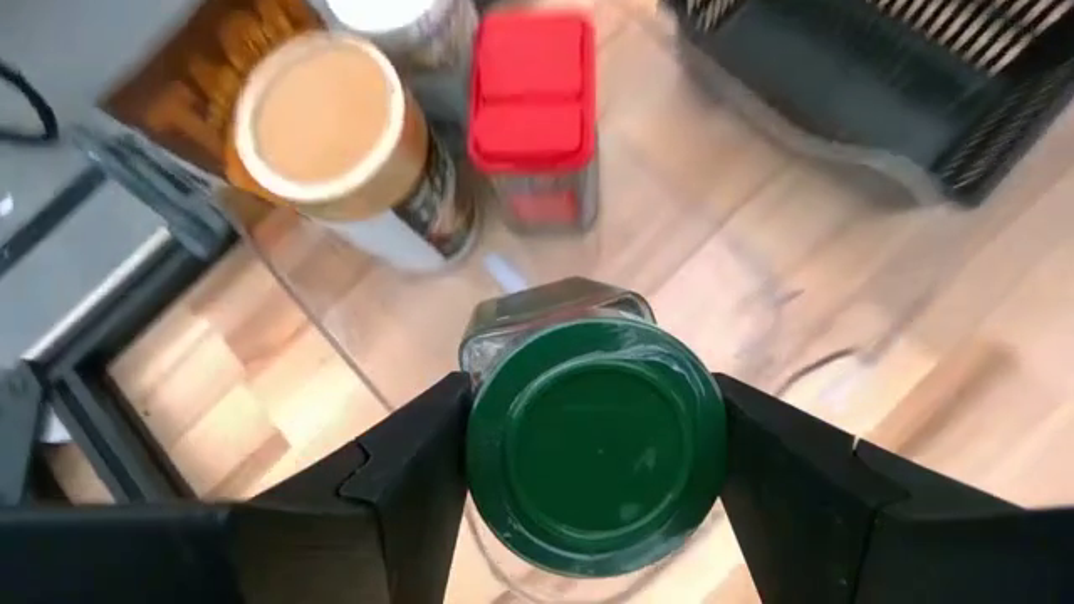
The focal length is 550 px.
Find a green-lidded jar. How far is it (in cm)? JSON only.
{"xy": [598, 433], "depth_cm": 8.7}
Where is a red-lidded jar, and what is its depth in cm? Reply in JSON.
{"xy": [534, 51], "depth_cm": 20.3}
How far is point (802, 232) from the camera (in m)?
0.265
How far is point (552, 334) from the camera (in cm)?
8.8
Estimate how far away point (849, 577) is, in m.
0.063
